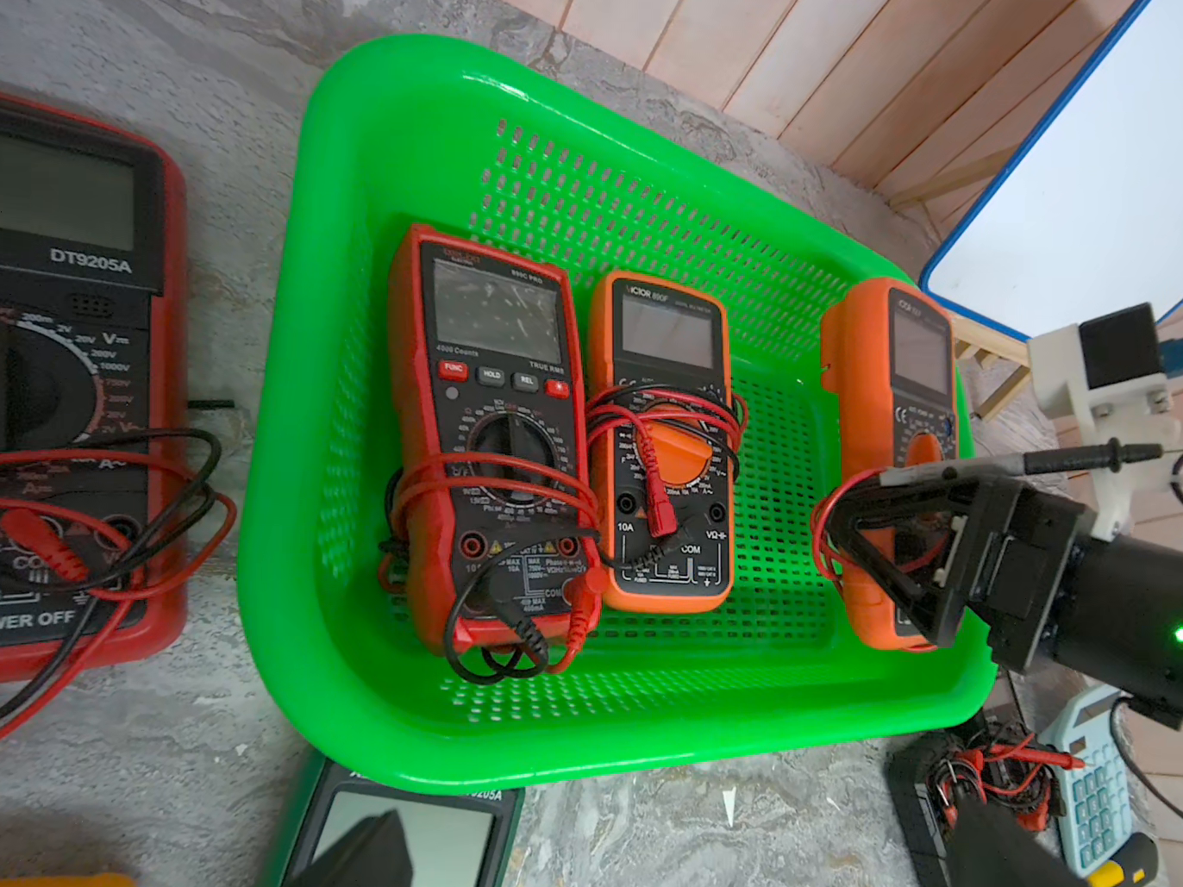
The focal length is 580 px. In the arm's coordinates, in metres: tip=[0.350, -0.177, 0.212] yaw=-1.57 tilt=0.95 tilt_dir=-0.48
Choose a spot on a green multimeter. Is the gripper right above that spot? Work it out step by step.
Green multimeter: pixel (460, 830)
Going straight down, the gripper lands at: (495, 780)
Error right in the image ≈ 0.009 m (measured parallel to the ground, though from here the point appears left of the landing spot)
Error up in the image ≈ -0.023 m
Image right, in the arm's axes = (cos(yaw), sin(yaw)) = (cos(-1.57), sin(-1.57)) = (0.001, -1.000)
Image up, in the arm's axes = (-sin(yaw), cos(yaw)) = (1.000, 0.001)
Move = error right × image right + error up × image up = 0.009 × (0.001, -1.000) + (-0.023) × (1.000, 0.001) = (-0.023, -0.009) m
New position = tip + move = (0.350, -0.177) + (-0.023, -0.009) = (0.327, -0.186) m
Length of the move = √((-0.023)² + (-0.009)²) = 0.025 m
Lined up (within 0.02 m)? 0.025 ≥ 0.02, so no
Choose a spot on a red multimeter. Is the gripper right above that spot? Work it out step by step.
Red multimeter: pixel (483, 327)
Going straight down, the gripper lands at: (495, 780)
Error right in the image ≈ -0.013 m
Error up in the image ≈ 0.164 m
Image right, in the arm's axes = (cos(yaw), sin(yaw)) = (cos(-1.57), sin(-1.57)) = (0.001, -1.000)
Image up, in the arm's axes = (-sin(yaw), cos(yaw)) = (1.000, 0.001)
Move = error right × image right + error up × image up = -0.013 × (0.001, -1.000) + 0.164 × (1.000, 0.001) = (0.164, 0.013) m
New position = tip + move = (0.350, -0.177) + (0.164, 0.013) = (0.514, -0.164) m
Length of the move = √(0.164² + 0.013²) = 0.165 m
Lined up (within 0.02 m)? 0.165 ≥ 0.02, so no
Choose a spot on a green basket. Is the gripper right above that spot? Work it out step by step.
Green basket: pixel (443, 137)
Going straight down, the gripper lands at: (495, 780)
Error right in the image ≈ -0.041 m
Error up in the image ≈ 0.226 m
Image right, in the arm's axes = (cos(yaw), sin(yaw)) = (cos(-1.57), sin(-1.57)) = (0.001, -1.000)
Image up, in the arm's axes = (-sin(yaw), cos(yaw)) = (1.000, 0.001)
Move = error right × image right + error up × image up = -0.041 × (0.001, -1.000) + 0.226 × (1.000, 0.001) = (0.226, 0.041) m
New position = tip + move = (0.350, -0.177) + (0.226, 0.041) = (0.576, -0.136) m
Length of the move = √(0.226² + 0.041²) = 0.230 m
Lined up (within 0.02 m)? 0.230 ≥ 0.02, so no
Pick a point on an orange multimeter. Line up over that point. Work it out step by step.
Orange multimeter: pixel (655, 359)
Going straight down, the gripper lands at: (495, 780)
Error right in the image ≈ 0.077 m
Error up in the image ≈ 0.184 m
Image right, in the arm's axes = (cos(yaw), sin(yaw)) = (cos(-1.57), sin(-1.57)) = (0.001, -1.000)
Image up, in the arm's axes = (-sin(yaw), cos(yaw)) = (1.000, 0.001)
Move = error right × image right + error up × image up = 0.077 × (0.001, -1.000) + 0.184 × (1.000, 0.001) = (0.184, -0.077) m
New position = tip + move = (0.350, -0.177) + (0.184, -0.077) = (0.534, -0.254) m
Length of the move = √(0.184² + (-0.077)²) = 0.199 m
Already lined up (within 0.02 m)? 0.199 ≥ 0.02, so no
